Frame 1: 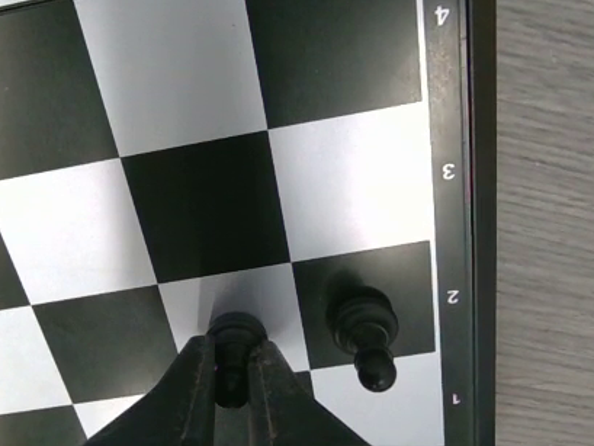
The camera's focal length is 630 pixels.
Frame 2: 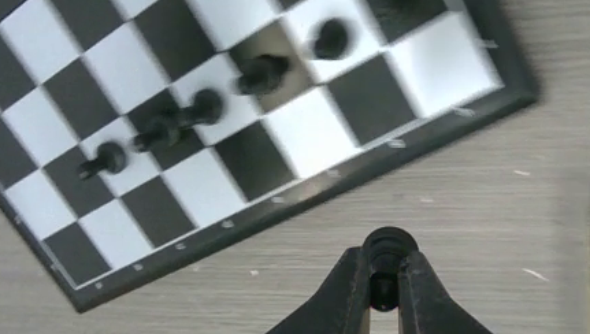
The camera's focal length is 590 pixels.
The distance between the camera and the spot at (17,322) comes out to 40.3 cm.
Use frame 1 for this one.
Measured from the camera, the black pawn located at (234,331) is 14.5 cm away.
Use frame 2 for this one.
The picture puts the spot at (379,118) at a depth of 24.2 cm.
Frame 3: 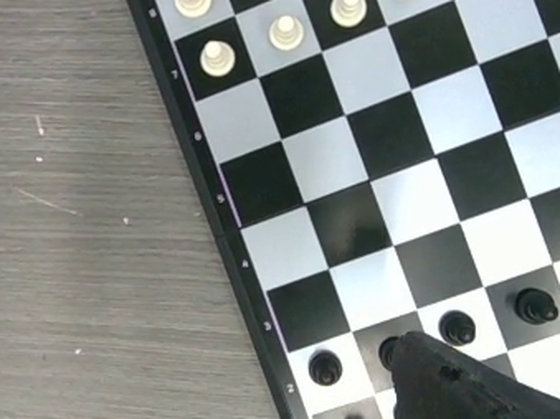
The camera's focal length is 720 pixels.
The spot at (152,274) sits 35.8 cm from the camera.
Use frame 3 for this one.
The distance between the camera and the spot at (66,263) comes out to 35.9 cm.
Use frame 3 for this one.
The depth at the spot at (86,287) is 35.9 cm.
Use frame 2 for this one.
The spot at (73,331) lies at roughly 38.7 cm from the camera.
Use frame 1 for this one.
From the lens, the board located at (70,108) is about 12.6 cm away.
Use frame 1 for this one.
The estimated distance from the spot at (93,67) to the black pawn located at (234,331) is 6.5 cm.
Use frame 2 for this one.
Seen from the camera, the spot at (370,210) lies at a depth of 27.8 cm.
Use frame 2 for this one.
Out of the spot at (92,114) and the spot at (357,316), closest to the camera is the spot at (357,316).
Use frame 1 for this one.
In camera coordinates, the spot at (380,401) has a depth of 16.4 cm.
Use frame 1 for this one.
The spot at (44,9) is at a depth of 11.8 cm.
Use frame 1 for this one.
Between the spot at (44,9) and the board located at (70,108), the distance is 1.9 cm.
